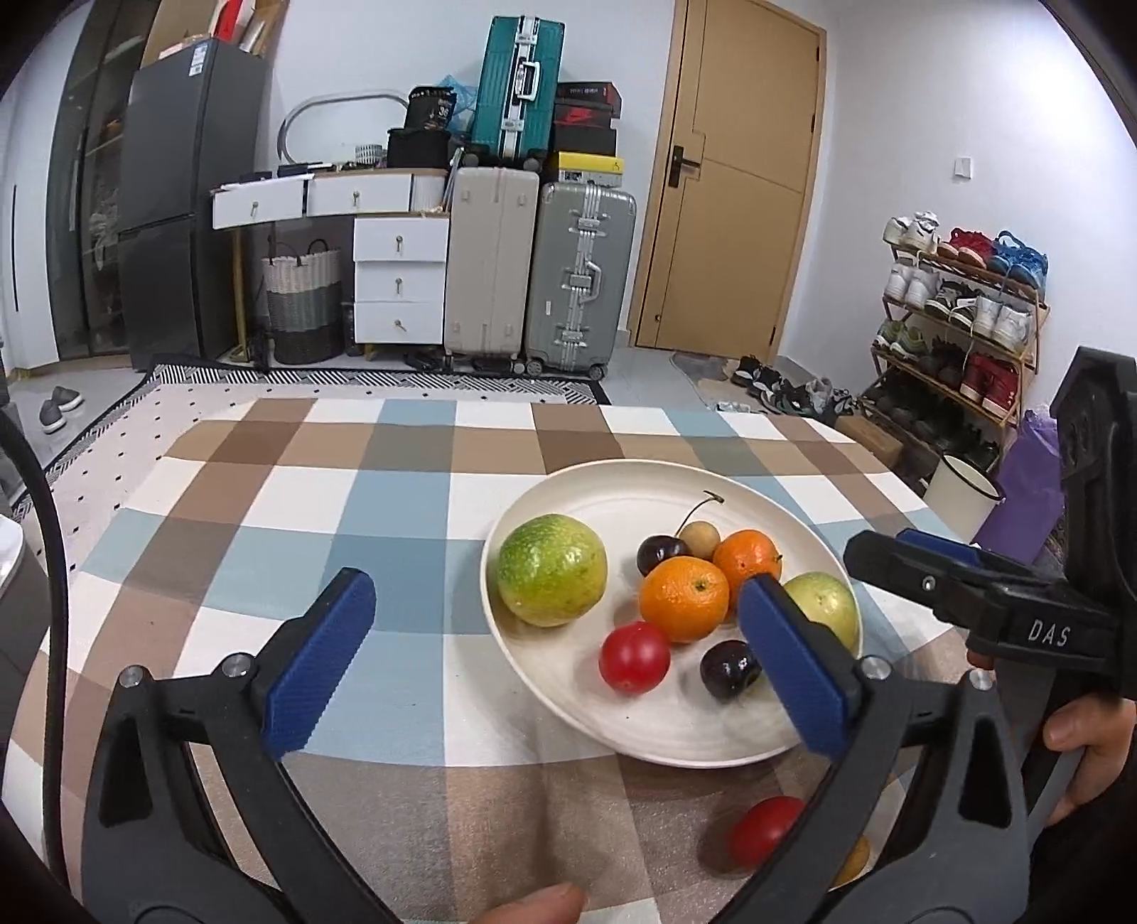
Operator: Is the red tomato farther from the camera than the checked table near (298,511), or is it the other way around?
Robot: The checked table.
Operator: Is the yellow-green fruit near (827,611) farther from the camera than the small brown fruit near (699,539), or is it the other way around?
Robot: The small brown fruit.
Operator: Let me know the depth of the large green fruit near (552,571).
Robot: 164 mm.
Operator: how far between the yellow-green fruit near (827,611) and the large green fruit near (552,571)
Robot: 120 mm.
Operator: Is the large green fruit near (552,571)'s width bigger than 70 mm?
Robot: No.
